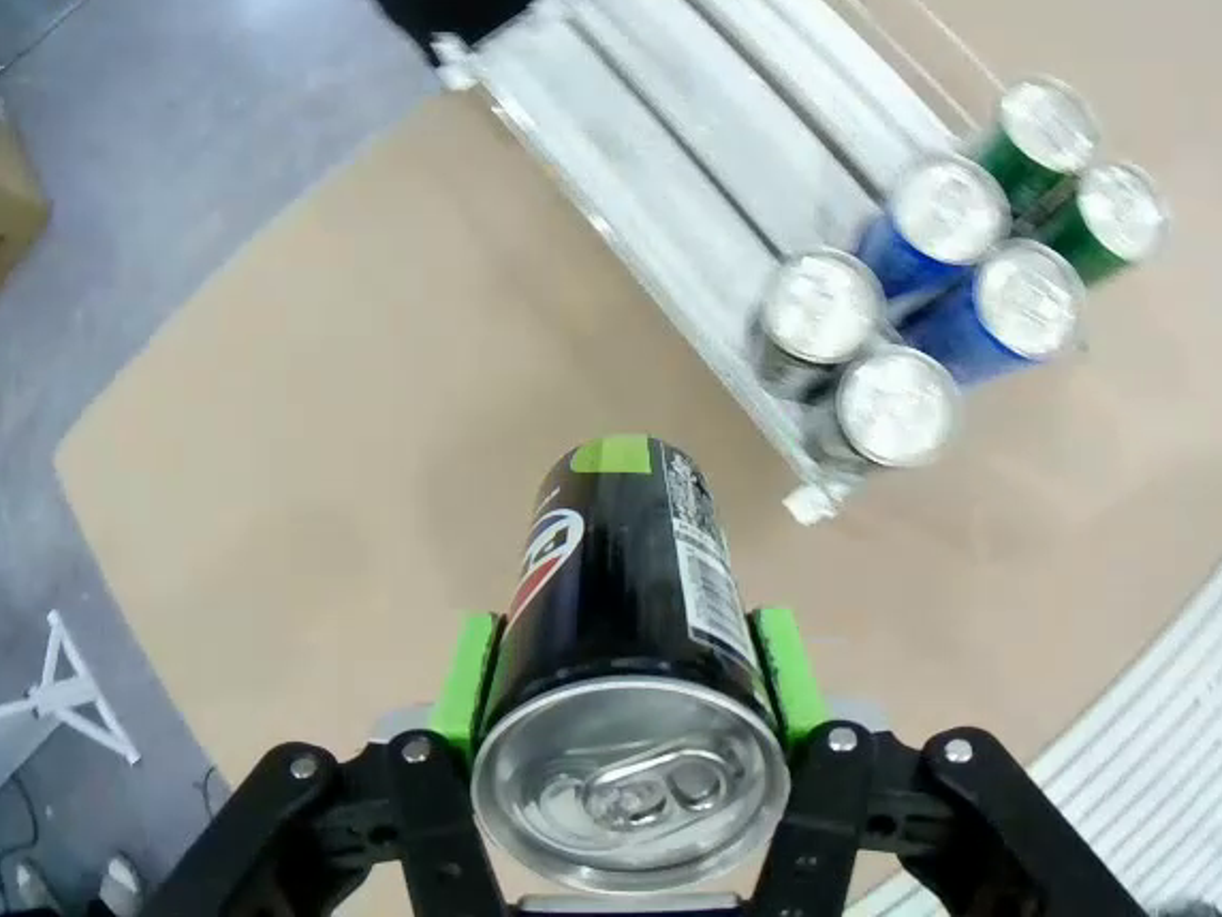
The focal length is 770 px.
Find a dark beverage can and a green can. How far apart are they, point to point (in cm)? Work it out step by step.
Dark beverage can: at (821, 313), depth ≈ 32.2 cm
Green can: at (1109, 227), depth ≈ 30.0 cm
Difference across the image ≈ 14.5 cm
Depth difference = 32.2 − 30.0 = 2.2 cm
Distance = √(difference across the image² + depth difference²) = √(14.5² + 2.2²) = 14.7 cm
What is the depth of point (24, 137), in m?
1.56
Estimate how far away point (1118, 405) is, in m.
0.43
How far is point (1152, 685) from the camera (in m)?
0.53
